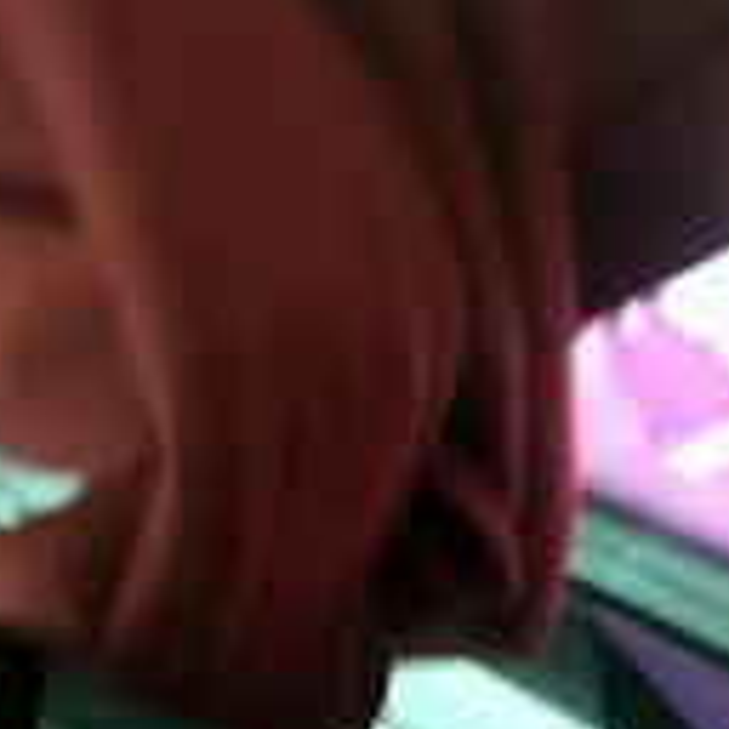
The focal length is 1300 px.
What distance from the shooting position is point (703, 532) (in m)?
0.184

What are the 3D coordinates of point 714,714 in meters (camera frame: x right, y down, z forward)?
(0.036, 0.036, 0.134)

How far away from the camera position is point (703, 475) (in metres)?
0.179

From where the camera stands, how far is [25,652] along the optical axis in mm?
150

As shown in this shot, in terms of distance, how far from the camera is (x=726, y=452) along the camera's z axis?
0.175m

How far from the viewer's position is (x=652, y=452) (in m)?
0.183

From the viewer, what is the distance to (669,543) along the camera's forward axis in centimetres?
18.9

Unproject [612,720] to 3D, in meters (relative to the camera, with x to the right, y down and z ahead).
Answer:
(0.031, 0.044, 0.160)

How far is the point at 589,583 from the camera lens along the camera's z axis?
0.666 feet

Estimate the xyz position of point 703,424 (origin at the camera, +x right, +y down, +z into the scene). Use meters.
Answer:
(0.044, 0.008, 0.175)

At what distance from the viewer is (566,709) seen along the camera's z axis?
224mm

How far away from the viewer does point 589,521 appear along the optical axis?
196mm
